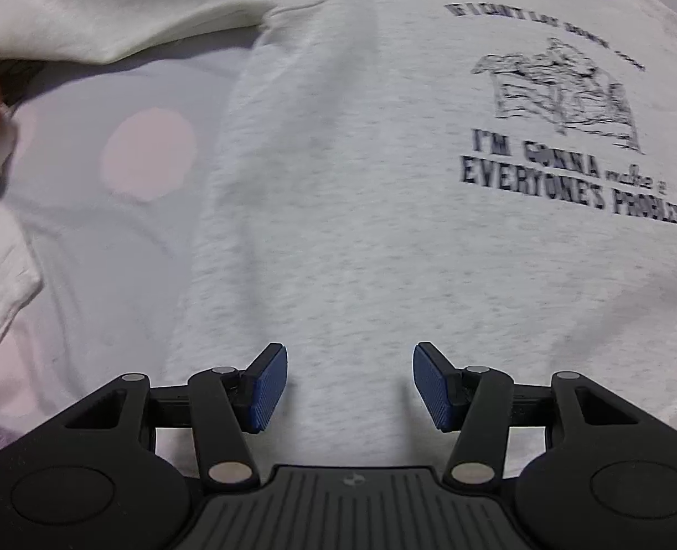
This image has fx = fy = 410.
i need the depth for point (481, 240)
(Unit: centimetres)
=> approximately 24.3 centimetres
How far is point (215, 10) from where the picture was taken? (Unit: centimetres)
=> approximately 26.9 centimetres
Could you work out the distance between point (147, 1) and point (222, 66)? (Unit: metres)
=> approximately 0.107 metres
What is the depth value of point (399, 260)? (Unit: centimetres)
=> approximately 23.8 centimetres
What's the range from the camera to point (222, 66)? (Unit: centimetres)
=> approximately 27.7 centimetres
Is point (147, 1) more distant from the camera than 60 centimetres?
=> no
